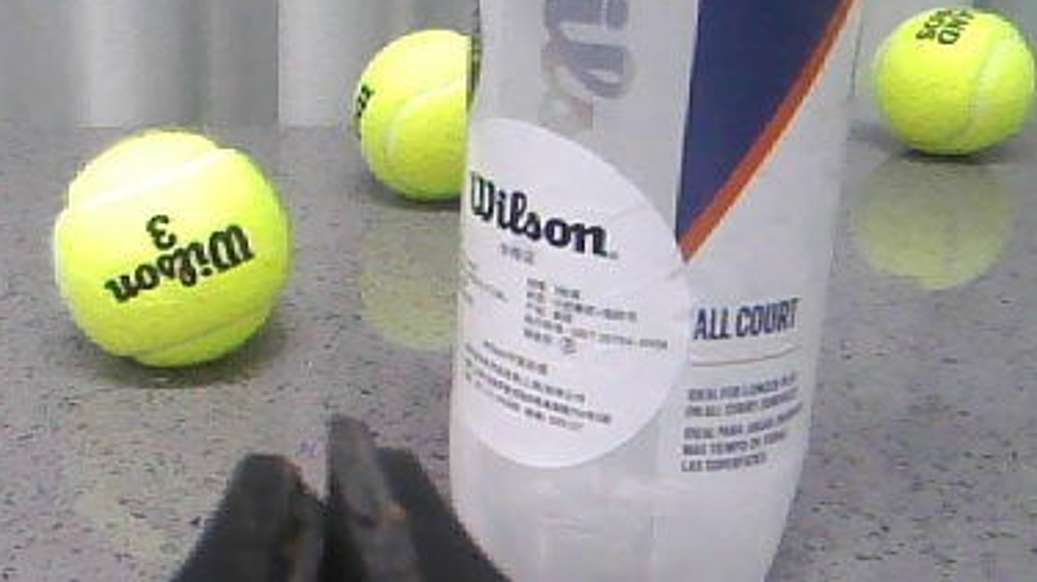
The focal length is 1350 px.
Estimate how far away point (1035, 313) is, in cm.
43.9
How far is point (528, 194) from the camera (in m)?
0.25
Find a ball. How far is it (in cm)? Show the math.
Location: (172, 238)
Edge pixels: (53, 248), (288, 248)
Span in the image = 288 - 53 = 235 px
Real span ≈ 6.6 cm
Depth = focal length * real span / span in the image = 1350 * 6.6 / 235 = 37.9 cm
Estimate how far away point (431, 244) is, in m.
0.50
